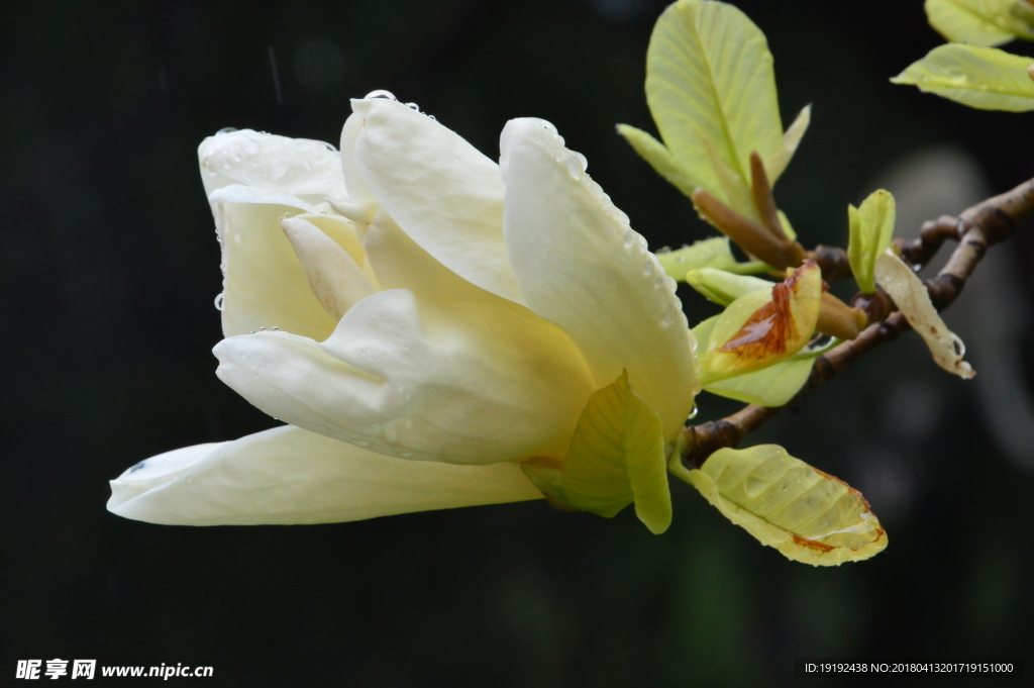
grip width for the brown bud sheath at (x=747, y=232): 0.6 cm.
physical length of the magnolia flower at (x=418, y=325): 9.1 cm.
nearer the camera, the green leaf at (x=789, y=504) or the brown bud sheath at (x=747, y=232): The green leaf.
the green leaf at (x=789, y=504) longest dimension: 3.7 cm.
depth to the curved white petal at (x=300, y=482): 20.8 cm.
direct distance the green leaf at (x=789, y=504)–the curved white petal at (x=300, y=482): 8.0 cm.
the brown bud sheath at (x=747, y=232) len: 2.6 cm.
